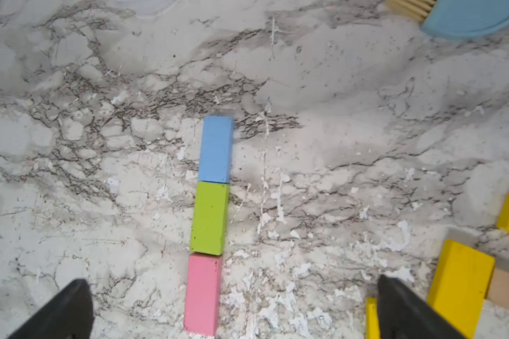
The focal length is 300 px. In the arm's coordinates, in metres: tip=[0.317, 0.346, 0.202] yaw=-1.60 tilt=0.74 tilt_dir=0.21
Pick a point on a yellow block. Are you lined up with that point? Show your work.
Yellow block: pixel (461, 286)
Going straight down, the gripper lands at: (272, 240)
Offset right in the image ≈ 0.144 m
Offset up in the image ≈ -0.028 m
Image right, in the arm's axes = (cos(yaw), sin(yaw)) = (cos(-1.60), sin(-1.60)) = (-0.029, -1.000)
Image up, in the arm's axes = (-sin(yaw), cos(yaw)) = (1.000, -0.029)
Move = offset right × image right + offset up × image up = 0.144 × (-0.029, -1.000) + (-0.028) × (1.000, -0.029) = (-0.032, -0.143) m
New position = tip + move = (0.317, 0.346) + (-0.032, -0.143) = (0.285, 0.203) m
Length of the move = √((-0.032)² + (-0.143)²) = 0.147 m
Lined up (within 0.02 m)? 0.147 ≥ 0.02, so no
